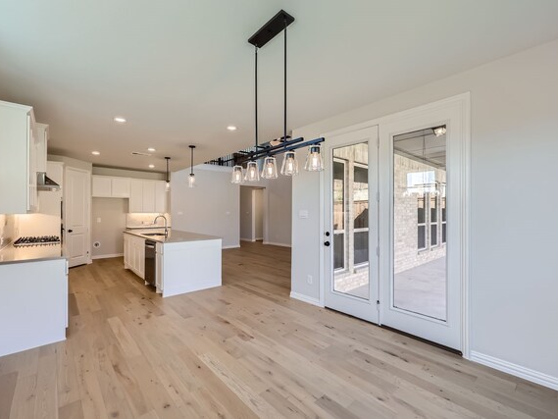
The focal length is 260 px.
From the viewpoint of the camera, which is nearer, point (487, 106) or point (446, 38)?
point (446, 38)

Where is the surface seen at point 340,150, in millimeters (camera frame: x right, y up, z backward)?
(823, 788, -3540)

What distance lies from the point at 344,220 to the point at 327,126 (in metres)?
1.32

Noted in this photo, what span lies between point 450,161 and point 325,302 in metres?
2.31

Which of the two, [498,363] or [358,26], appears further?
[498,363]

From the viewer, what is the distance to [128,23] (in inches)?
69.5

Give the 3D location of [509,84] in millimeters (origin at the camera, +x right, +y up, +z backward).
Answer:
(1932, 1045, -2250)

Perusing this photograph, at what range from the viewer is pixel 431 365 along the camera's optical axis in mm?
2342

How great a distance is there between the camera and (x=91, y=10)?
164 cm

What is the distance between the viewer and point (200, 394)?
6.40 feet

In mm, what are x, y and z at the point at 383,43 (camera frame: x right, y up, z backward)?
(787, 1247, -1995)

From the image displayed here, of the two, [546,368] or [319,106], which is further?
[319,106]

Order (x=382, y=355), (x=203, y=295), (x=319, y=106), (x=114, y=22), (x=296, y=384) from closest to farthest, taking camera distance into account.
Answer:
(x=114, y=22)
(x=296, y=384)
(x=382, y=355)
(x=319, y=106)
(x=203, y=295)

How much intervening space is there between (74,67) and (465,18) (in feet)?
10.1

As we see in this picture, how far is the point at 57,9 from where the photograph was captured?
64.3 inches

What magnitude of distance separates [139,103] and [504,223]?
3887mm

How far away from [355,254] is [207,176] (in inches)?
259

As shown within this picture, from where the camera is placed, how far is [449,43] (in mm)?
2011

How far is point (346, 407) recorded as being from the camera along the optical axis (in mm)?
1840

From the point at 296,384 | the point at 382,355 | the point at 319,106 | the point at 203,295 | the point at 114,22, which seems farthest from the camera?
the point at 203,295

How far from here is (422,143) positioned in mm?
2821

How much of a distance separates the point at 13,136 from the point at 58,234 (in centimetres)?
334

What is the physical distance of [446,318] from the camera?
2604mm
